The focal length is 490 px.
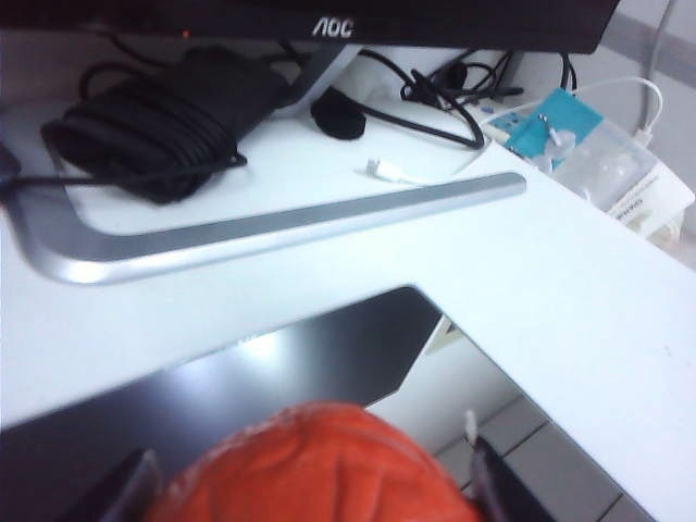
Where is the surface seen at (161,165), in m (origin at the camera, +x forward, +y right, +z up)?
(0.235, -0.093, 0.046)

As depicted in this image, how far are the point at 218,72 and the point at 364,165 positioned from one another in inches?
4.28

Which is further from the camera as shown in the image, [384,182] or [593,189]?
[593,189]

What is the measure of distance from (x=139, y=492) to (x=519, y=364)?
181 mm

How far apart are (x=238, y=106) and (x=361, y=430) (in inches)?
9.59

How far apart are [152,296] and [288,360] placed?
0.063m

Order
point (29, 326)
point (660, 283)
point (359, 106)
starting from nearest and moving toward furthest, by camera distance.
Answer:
point (29, 326) < point (660, 283) < point (359, 106)

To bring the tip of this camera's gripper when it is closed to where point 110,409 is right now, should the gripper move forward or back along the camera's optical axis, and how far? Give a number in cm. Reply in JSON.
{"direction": "forward", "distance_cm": 6.2}

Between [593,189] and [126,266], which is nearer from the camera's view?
[126,266]

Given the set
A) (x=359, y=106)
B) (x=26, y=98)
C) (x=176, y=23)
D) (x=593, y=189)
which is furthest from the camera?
(x=593, y=189)

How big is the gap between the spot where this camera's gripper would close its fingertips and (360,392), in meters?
0.095

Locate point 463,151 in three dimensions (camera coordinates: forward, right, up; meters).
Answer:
(0.402, 0.087, 0.090)

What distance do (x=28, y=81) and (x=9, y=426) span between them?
0.726ft

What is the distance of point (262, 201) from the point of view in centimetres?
27.2

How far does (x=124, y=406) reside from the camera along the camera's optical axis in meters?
0.160

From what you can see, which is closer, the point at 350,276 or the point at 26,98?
the point at 350,276

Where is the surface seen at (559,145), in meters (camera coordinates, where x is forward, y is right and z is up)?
(0.464, 0.189, 0.110)

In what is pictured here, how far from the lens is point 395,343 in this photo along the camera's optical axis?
0.213 meters

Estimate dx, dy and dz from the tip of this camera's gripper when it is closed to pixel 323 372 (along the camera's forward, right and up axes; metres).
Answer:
(0.096, -0.004, -0.005)

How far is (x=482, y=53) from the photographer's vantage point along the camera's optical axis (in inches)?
22.88

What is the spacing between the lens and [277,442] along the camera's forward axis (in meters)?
0.080

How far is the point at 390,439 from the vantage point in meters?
0.084

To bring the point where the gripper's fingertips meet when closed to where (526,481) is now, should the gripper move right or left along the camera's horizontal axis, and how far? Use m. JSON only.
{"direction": "right", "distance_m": 0.070}

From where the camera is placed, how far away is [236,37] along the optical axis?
8.65 inches

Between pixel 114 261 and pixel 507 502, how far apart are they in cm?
17.8

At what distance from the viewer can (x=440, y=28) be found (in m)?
0.293

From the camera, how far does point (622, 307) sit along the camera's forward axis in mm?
290
